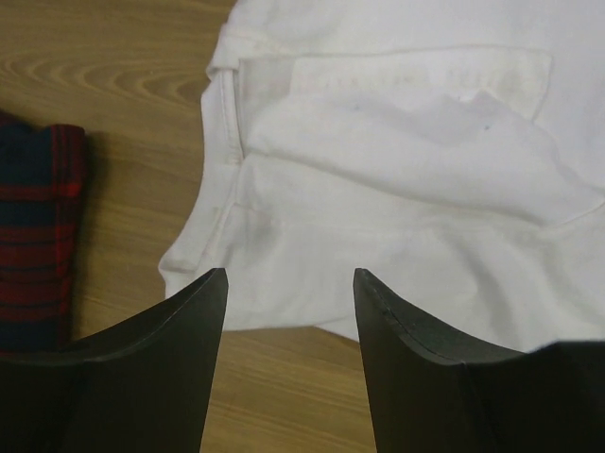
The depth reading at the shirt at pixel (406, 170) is 23cm.
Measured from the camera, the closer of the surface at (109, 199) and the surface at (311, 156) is the surface at (311, 156).
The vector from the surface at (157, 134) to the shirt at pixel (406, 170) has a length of 18cm.
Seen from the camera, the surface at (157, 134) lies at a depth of 27cm.
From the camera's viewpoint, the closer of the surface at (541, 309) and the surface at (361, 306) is the surface at (361, 306).
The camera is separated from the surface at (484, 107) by 22cm.
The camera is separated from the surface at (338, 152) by 24cm.
